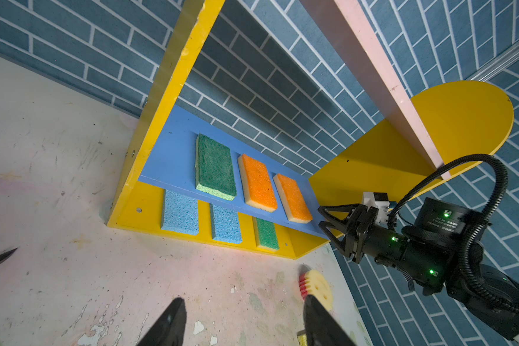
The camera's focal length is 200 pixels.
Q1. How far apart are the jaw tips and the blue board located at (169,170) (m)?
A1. 0.247

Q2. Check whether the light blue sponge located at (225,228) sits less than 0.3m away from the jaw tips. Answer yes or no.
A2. No

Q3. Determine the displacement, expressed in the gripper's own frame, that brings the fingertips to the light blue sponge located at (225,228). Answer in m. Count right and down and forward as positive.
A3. (-0.036, 0.200, 0.323)

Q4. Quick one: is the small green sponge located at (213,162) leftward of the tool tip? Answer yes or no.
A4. Yes

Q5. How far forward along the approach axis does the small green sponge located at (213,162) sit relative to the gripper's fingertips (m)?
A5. 0.272

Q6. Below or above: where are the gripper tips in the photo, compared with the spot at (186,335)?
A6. Above

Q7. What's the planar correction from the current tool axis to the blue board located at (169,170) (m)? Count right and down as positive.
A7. (-0.109, 0.022)

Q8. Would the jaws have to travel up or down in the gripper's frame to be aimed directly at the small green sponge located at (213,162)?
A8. down

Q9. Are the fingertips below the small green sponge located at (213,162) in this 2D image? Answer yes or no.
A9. Yes

